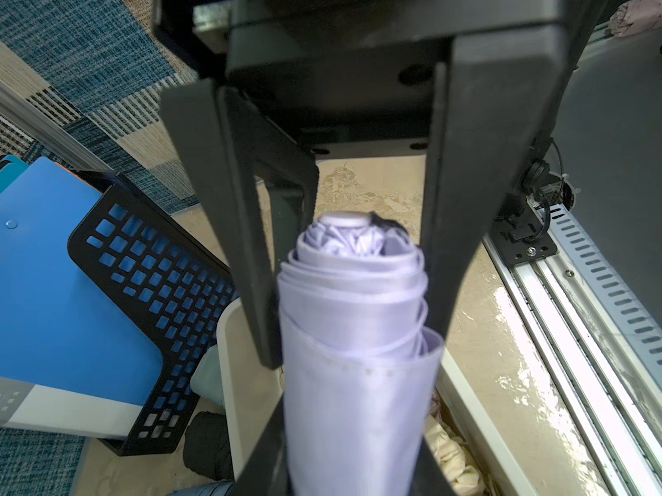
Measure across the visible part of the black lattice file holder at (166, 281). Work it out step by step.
True size ≈ 33.6 cm
Edges: (137, 188), (182, 433)
Size in pixels = √((182 - 137)² + (433 - 188)²) = 249 px
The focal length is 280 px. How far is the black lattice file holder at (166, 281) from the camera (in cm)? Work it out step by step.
Distance from the camera = focal length × true size / size in pixels = 280 × 33.6 / 249 = 37.8 cm
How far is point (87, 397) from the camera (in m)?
0.33
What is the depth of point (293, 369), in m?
0.06
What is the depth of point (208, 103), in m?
0.07
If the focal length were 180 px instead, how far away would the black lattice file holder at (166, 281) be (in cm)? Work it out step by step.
Distance from the camera = focal length × true size / size in pixels = 180 × 33.6 / 249 = 24.3 cm
